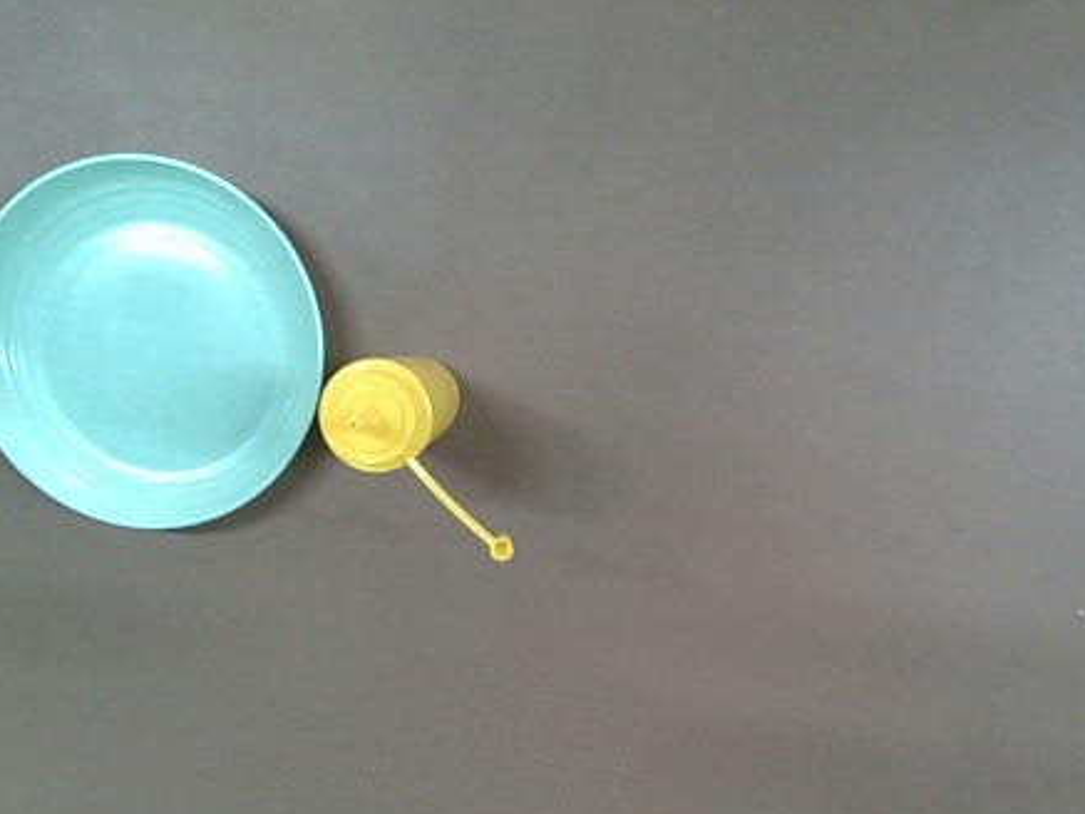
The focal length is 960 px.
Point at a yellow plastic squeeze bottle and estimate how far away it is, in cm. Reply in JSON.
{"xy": [386, 410], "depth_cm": 39.2}
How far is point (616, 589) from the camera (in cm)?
55.7
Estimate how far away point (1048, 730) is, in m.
0.57
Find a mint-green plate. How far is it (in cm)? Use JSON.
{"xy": [137, 308], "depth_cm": 53.2}
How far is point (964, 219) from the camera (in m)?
0.52
